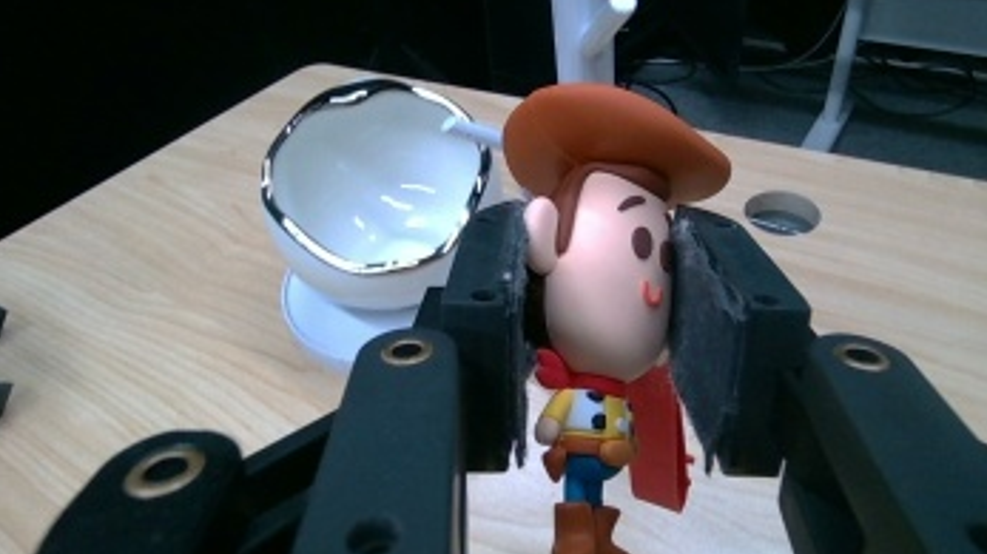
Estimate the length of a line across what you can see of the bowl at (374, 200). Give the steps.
True size ≈ 13.0 cm
Edge pixels: (312, 289), (431, 92)
Size in the image = √((431 − 312)² + (289 − 92)²) = 230 px
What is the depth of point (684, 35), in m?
1.86
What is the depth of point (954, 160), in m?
1.47
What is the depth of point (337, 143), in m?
0.37
